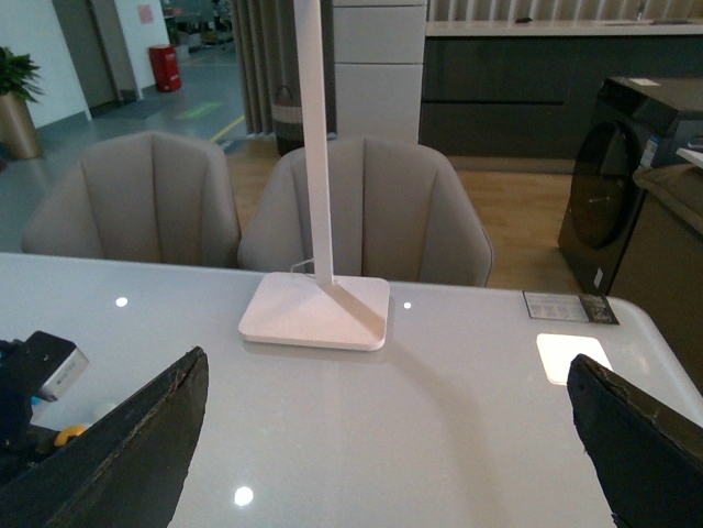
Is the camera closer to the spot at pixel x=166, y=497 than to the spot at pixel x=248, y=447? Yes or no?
Yes
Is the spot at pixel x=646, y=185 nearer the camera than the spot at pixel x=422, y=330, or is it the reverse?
spot at pixel x=422, y=330
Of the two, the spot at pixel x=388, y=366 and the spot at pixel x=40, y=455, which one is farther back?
spot at pixel x=388, y=366
